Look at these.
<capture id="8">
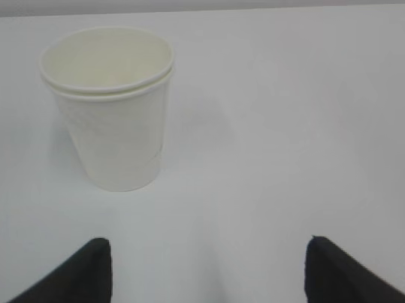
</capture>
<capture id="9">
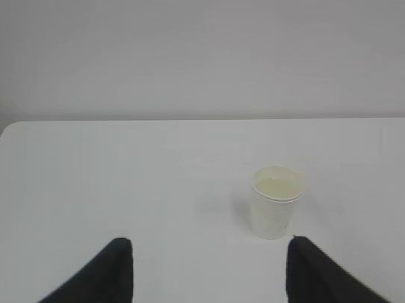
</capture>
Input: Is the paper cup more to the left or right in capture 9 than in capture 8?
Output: Right
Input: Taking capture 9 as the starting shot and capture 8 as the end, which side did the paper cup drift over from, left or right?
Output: Right
